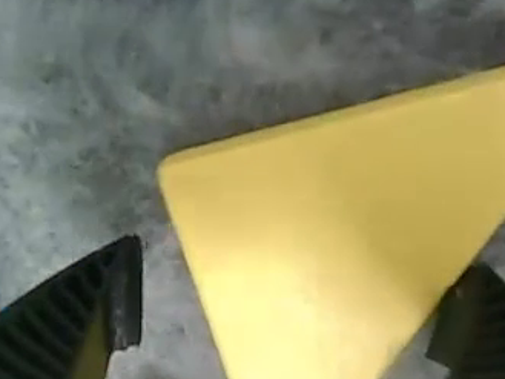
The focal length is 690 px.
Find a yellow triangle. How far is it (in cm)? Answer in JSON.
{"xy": [329, 227], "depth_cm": 11.0}
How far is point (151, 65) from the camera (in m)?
0.113
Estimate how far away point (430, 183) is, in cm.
10.5
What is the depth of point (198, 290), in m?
0.117
